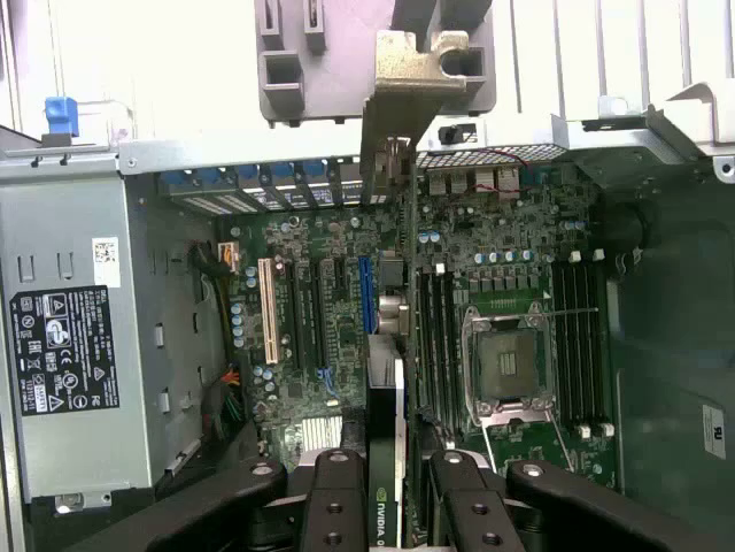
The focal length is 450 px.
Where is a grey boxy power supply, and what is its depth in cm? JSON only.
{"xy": [80, 346], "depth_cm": 23.2}
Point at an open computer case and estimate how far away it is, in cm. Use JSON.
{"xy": [678, 229], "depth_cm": 30.2}
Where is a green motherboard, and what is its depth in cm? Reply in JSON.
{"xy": [333, 334], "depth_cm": 38.2}
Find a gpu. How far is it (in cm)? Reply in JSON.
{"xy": [396, 401], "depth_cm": 13.1}
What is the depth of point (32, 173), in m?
0.228
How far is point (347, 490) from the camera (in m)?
0.090
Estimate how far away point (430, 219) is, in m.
0.380
